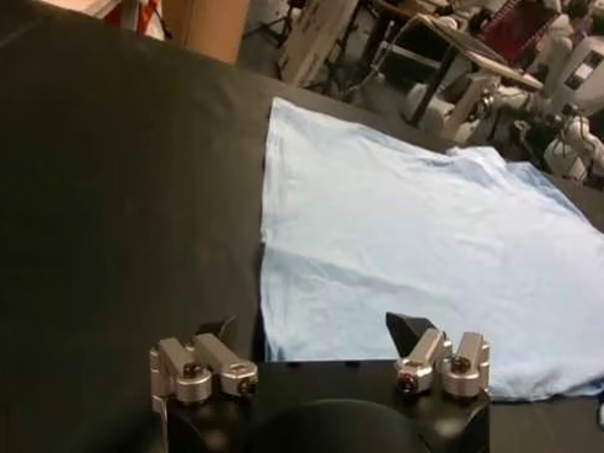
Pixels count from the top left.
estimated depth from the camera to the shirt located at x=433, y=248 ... 0.46 m
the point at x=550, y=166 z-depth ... 2.04 m
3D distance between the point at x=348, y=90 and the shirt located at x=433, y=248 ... 2.14 m
